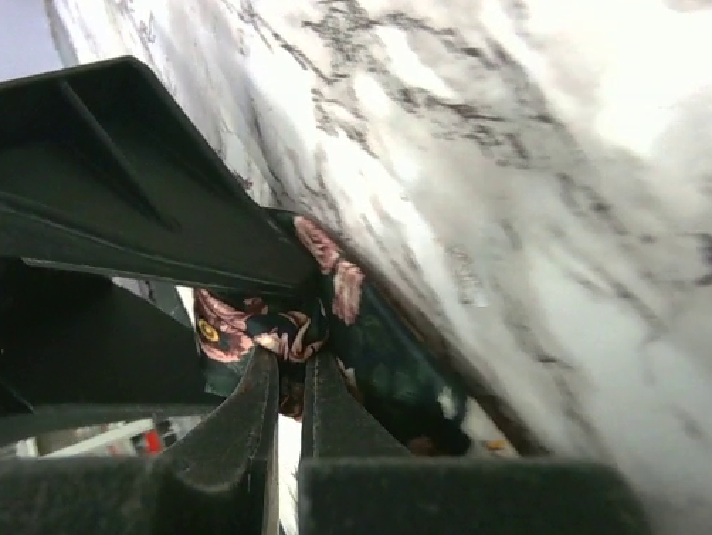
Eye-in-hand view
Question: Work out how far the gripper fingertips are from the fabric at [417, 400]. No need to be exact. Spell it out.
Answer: four centimetres

